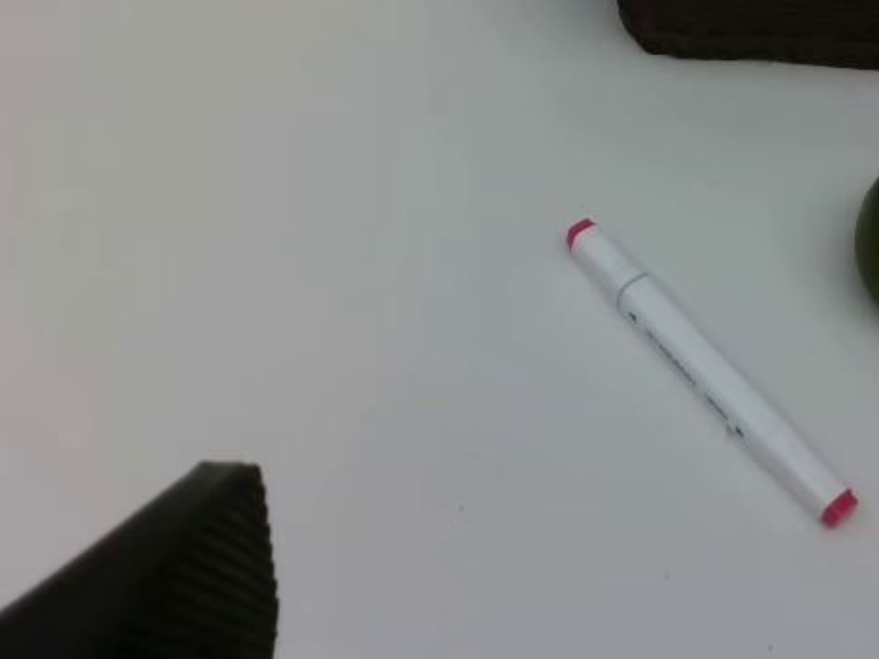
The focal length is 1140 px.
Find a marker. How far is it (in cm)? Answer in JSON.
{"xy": [706, 372], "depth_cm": 44.2}
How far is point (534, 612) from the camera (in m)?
0.389
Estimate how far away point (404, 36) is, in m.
0.557
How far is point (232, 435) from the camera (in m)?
0.416
